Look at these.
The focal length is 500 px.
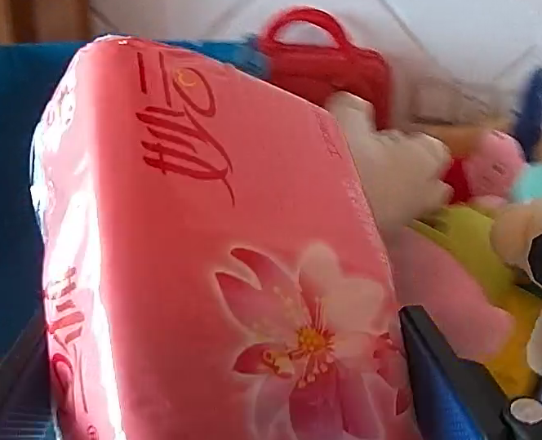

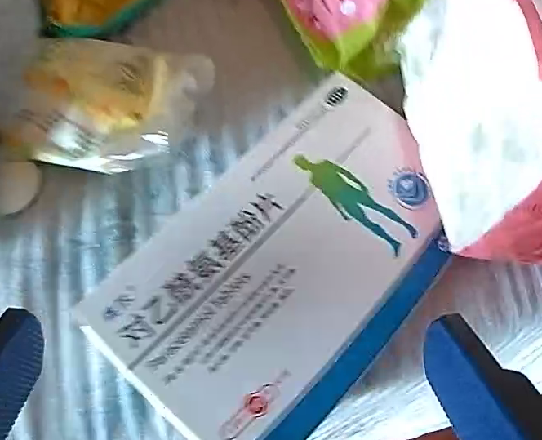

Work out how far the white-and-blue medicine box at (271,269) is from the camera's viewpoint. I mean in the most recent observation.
~14.1 centimetres
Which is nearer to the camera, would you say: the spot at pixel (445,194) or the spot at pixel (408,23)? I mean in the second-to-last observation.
The spot at pixel (445,194)
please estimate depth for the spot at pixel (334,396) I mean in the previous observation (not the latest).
~9.1 centimetres
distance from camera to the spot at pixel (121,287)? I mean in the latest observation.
~13.6 centimetres
